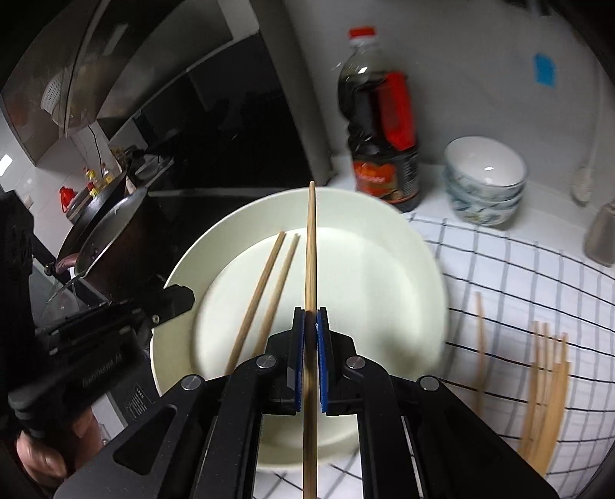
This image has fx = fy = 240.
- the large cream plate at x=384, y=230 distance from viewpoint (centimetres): 24.3
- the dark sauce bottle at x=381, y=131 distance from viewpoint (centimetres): 24.7
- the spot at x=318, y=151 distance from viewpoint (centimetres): 37.2
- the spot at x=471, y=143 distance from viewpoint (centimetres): 23.8
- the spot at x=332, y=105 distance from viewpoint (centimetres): 33.2
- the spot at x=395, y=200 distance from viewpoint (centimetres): 30.5
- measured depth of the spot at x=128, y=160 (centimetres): 58.5
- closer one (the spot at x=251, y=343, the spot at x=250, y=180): spot at x=251, y=343
